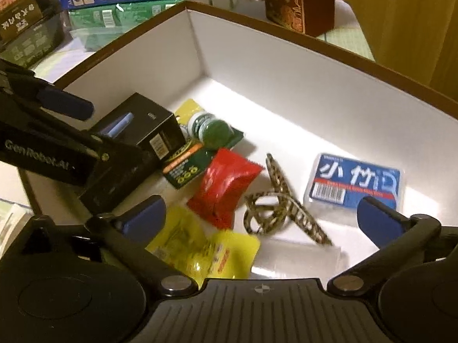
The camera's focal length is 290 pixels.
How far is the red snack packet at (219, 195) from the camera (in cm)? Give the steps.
Actual span ≈ 6.7 cm
Edge pixels: (206, 221), (240, 155)
Apparent span = √((240 - 206)² + (221 - 155)²) = 74 px
Depth = focal length × actual span / apparent span = 290 × 6.7 / 74 = 26.3 cm
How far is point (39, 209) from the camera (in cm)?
14.8
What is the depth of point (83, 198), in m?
0.227
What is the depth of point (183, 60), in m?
0.357
